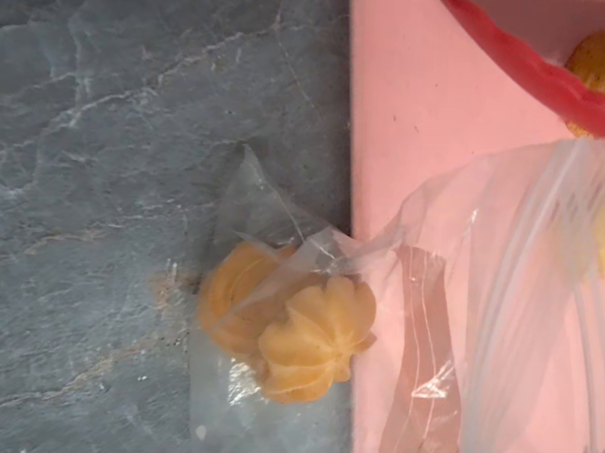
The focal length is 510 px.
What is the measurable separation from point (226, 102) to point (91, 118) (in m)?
0.036

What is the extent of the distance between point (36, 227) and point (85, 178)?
0.064 feet

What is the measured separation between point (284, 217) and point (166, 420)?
0.277ft

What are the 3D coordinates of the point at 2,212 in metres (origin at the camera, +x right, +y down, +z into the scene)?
(-0.081, -0.002, 0.176)

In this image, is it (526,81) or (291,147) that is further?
(291,147)

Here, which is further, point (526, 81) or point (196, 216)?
point (196, 216)

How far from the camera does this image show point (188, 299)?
19.2 cm

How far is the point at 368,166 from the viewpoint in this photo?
18.4 cm

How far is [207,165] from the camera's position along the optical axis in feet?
0.590

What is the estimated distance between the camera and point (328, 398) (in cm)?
21.3

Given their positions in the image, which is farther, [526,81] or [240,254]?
[240,254]

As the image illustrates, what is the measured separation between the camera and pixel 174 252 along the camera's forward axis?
0.613ft

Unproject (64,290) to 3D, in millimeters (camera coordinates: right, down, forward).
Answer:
(-70, 20, 186)

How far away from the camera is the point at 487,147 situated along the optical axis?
0.189 meters

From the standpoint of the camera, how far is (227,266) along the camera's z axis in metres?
0.180

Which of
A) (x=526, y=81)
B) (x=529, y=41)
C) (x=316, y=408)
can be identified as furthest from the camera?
(x=316, y=408)

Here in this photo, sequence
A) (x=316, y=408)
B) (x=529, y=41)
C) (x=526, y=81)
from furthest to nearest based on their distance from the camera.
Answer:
(x=316, y=408) > (x=529, y=41) > (x=526, y=81)

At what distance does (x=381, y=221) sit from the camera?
0.624 ft

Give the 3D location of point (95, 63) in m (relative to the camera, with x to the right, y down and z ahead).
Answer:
(-0.053, -0.042, 0.168)

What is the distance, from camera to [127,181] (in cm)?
17.8

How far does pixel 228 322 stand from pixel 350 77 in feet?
0.276

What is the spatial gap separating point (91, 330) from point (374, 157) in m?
0.107

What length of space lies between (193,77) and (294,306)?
2.80 inches
